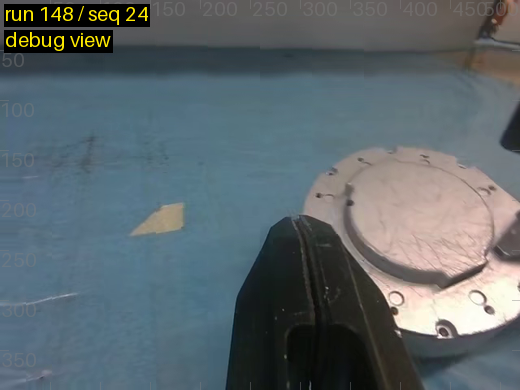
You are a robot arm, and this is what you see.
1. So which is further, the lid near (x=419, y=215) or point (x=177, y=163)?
point (x=177, y=163)
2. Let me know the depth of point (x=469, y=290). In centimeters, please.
11.4 cm
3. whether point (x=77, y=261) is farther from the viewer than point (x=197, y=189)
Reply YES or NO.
NO
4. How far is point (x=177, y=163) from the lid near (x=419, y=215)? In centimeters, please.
17.4 cm
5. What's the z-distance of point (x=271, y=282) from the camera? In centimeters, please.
6.7 cm
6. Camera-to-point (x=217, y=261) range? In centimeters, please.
17.0 cm
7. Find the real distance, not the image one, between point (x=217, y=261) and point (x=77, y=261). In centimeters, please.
7.1 cm
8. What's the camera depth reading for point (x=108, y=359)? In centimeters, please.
12.4 cm
